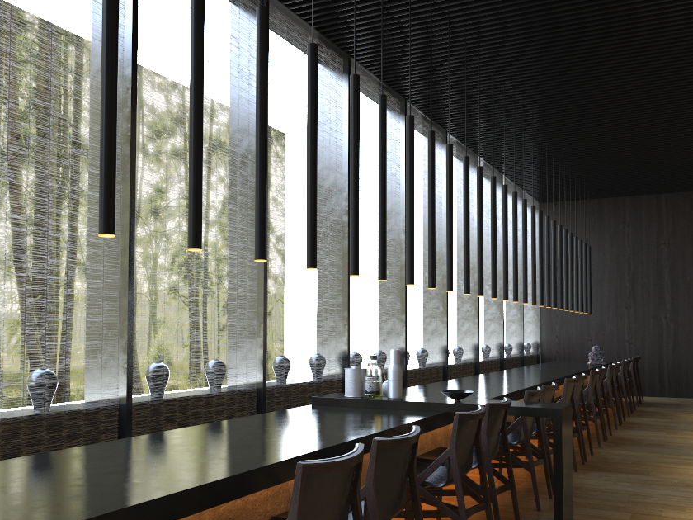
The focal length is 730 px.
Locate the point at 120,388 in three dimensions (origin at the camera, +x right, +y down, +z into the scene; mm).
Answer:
(-1356, 771, 4341)

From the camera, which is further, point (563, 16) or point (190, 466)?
point (563, 16)

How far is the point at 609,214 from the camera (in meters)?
14.7

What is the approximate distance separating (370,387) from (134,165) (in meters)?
2.18

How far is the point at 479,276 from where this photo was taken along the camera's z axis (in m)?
7.03

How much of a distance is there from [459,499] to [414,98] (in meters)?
5.83

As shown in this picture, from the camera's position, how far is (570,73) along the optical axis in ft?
25.6

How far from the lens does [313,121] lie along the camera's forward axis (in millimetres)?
4101

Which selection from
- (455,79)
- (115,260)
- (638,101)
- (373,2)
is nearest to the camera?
(115,260)

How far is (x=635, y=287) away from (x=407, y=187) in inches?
409

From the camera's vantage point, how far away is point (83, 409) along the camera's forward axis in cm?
409

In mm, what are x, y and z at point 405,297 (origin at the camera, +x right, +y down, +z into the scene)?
(680, 435, 8414)

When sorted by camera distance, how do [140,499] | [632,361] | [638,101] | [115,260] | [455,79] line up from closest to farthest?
[140,499] < [115,260] < [455,79] < [638,101] < [632,361]

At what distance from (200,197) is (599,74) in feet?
19.4

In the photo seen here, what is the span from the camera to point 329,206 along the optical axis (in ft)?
23.8

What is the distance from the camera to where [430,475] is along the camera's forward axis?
154 inches

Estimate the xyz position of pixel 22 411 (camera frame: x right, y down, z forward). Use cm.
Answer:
(-167, 78, 373)

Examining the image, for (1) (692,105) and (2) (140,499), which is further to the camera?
(1) (692,105)

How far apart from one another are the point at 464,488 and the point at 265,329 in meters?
2.24

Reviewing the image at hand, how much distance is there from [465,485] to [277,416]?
4.08 feet

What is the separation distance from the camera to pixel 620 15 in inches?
253

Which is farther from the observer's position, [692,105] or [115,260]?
[692,105]

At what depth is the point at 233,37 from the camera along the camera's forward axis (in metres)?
5.62
